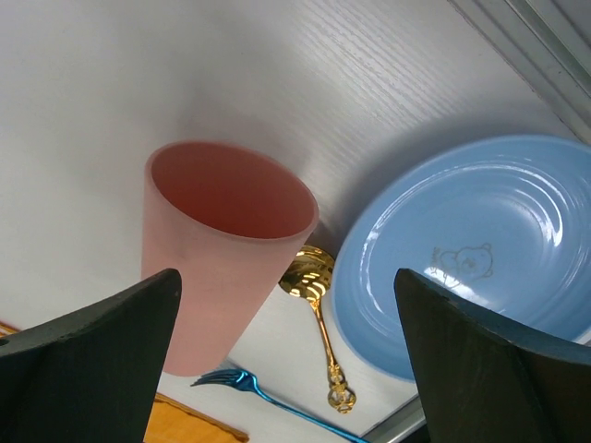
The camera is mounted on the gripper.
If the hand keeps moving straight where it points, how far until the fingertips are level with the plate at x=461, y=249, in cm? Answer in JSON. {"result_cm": 6.7}
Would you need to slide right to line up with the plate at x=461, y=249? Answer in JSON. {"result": true}
